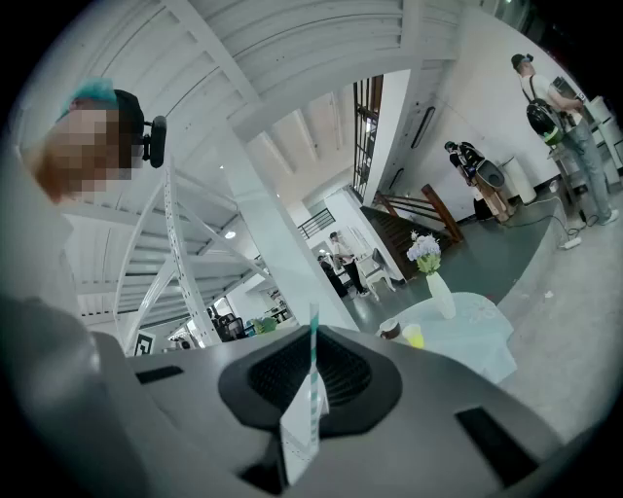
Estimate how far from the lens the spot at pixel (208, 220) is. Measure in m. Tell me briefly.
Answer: Maybe 0.90 meters.
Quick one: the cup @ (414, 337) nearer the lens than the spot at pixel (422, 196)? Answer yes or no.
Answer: yes
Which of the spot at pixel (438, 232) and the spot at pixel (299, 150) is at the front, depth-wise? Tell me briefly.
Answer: Should be the spot at pixel (438, 232).
